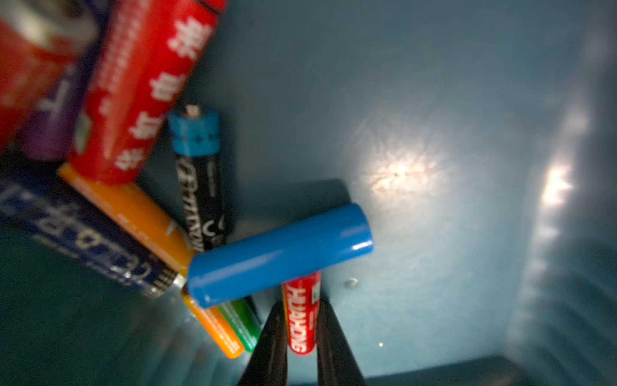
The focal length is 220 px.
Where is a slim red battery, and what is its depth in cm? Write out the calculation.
Position in the image: (301, 329)
Edge pixels: (285, 313), (318, 313)
Span in pixels = 318 - 285 = 33 px
Real span ≈ 1.3 cm
Depth = focal length × real span / span in pixels = 220 × 1.3 / 33 = 8.7 cm
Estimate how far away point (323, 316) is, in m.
0.08
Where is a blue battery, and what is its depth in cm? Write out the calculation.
Position in the image: (280, 256)
Edge pixels: (188, 286), (369, 225)
Span in pixels = √((369 - 188)² + (286 - 225)²) = 191 px
Real span ≈ 5.0 cm
Depth = focal length × real span / span in pixels = 220 × 5.0 / 191 = 5.8 cm
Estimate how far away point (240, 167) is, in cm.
6.0
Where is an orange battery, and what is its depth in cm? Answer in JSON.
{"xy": [133, 214], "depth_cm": 6.1}
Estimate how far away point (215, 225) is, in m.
0.06
